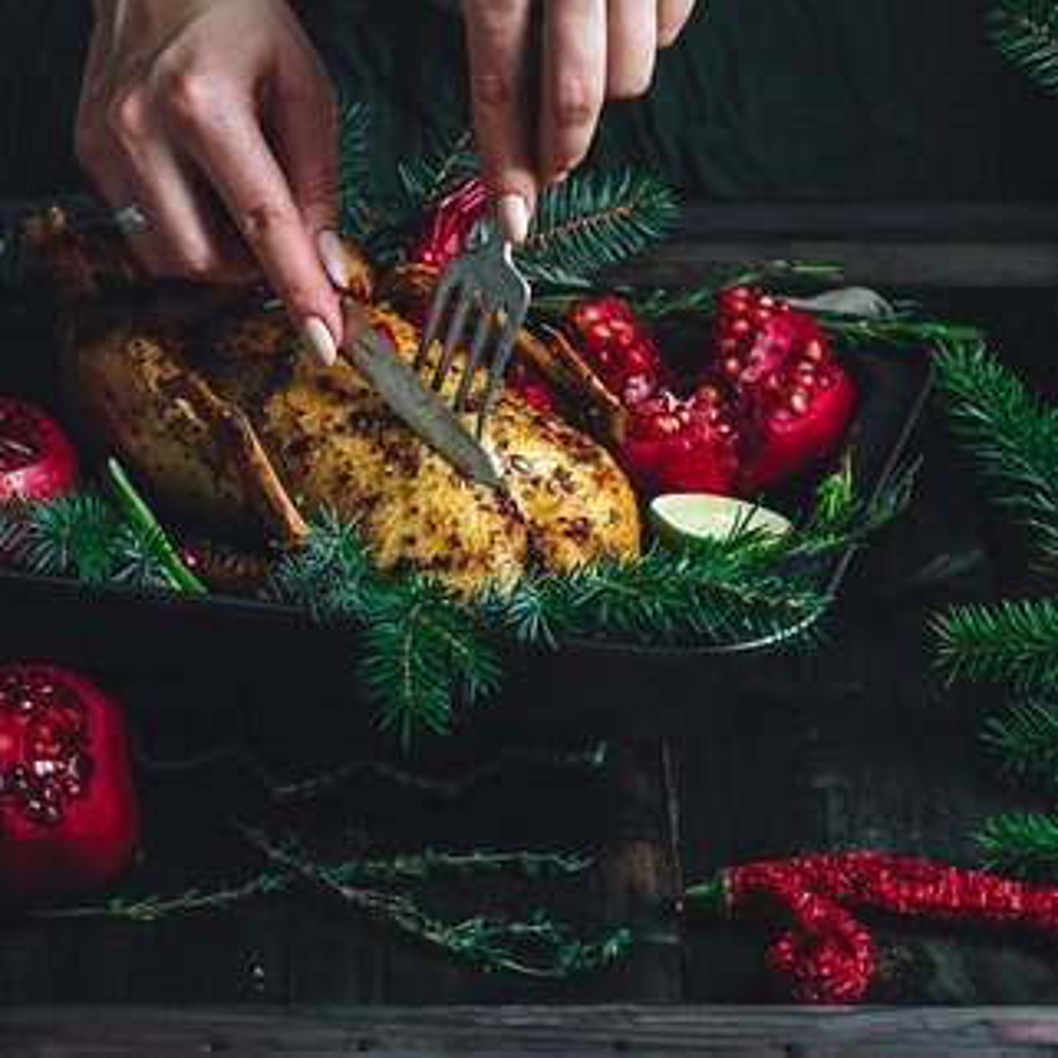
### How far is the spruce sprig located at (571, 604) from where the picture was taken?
About 1.38 m

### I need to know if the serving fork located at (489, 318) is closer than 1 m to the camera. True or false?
False

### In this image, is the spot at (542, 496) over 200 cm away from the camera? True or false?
False

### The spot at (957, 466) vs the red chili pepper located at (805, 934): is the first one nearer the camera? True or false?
False

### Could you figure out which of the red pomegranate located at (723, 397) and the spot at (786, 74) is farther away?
The spot at (786, 74)

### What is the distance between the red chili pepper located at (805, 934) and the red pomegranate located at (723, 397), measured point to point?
About 0.25 m

